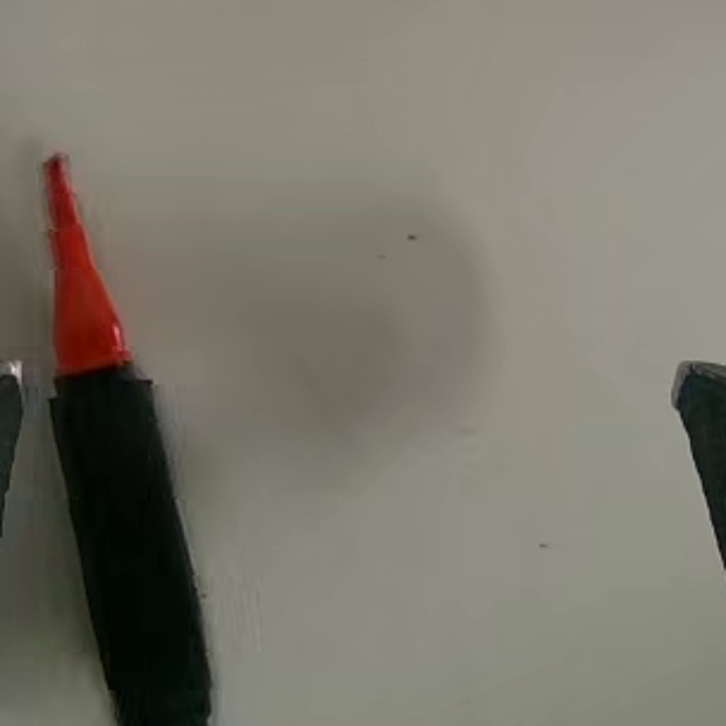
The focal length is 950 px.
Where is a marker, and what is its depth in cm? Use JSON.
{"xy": [125, 524], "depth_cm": 11.7}
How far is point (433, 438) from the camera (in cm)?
13.2
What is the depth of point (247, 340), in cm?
13.0
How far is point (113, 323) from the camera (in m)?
0.123
